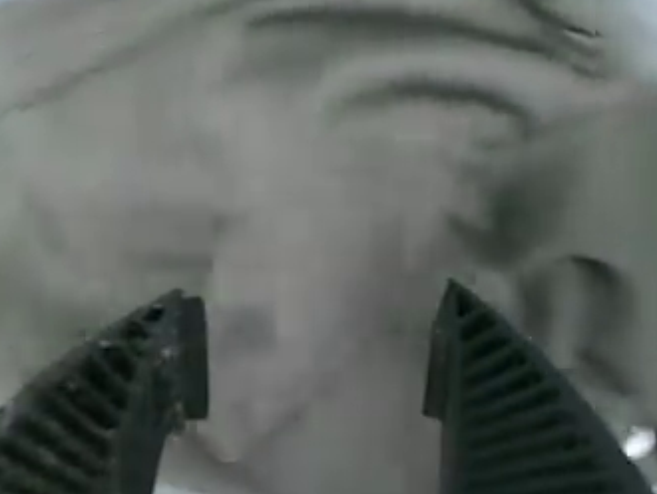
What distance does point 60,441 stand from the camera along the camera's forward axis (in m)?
0.10

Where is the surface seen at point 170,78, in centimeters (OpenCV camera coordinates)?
(-3.0, -3.2, 17.1)

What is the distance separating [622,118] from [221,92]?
0.249 ft

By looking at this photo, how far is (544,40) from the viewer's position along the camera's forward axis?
17.0 cm

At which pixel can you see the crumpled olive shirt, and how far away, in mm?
(317,130), 175 mm

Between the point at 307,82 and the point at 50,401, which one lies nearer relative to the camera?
the point at 50,401

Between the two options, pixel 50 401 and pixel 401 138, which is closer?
pixel 50 401

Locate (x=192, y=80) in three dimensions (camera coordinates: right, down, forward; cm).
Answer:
(-2.6, -3.2, 17.1)

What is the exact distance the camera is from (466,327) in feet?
0.42

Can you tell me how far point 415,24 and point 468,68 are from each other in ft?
0.04

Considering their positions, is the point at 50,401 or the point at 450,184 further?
the point at 450,184

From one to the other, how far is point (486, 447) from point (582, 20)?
0.329 ft

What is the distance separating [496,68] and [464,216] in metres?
0.03

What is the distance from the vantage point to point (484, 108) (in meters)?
0.17

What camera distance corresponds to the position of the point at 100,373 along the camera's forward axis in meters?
0.11

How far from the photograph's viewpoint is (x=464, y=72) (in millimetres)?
170

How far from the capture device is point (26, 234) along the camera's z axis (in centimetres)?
18.6

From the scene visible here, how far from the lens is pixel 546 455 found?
101 millimetres
